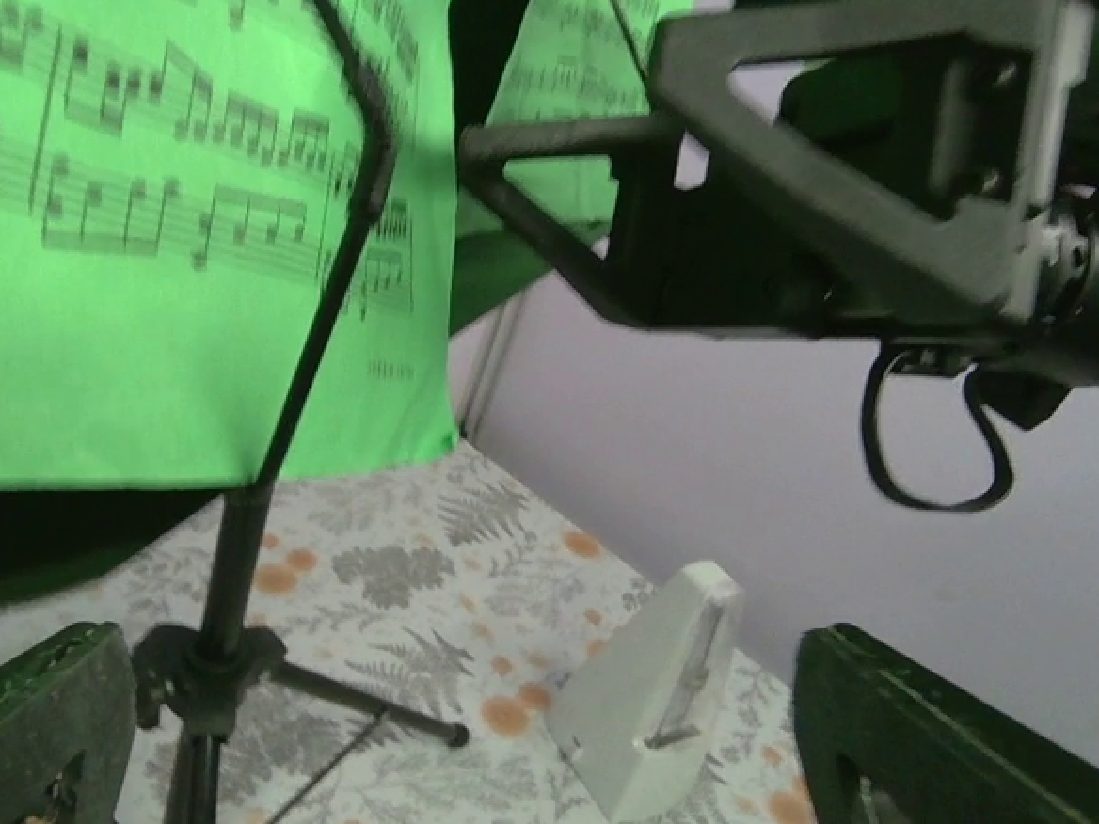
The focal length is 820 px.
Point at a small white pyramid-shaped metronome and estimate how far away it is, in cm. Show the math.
Pixel: (631, 715)
Endpoints: (610, 639), (710, 739)
Size in pixels = √((710 - 610)² + (739 - 639)²) = 141 px
True size ≈ 11.4 cm
Distance from the camera = focal length × true size / size in pixels = 820 × 11.4 / 141 = 66.3 cm
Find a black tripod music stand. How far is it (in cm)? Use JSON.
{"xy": [198, 665], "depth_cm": 36.4}
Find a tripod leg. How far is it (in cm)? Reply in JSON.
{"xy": [454, 738], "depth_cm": 64.4}
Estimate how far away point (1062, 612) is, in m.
0.703
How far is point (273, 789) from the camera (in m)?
0.567
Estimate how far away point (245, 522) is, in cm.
34.9
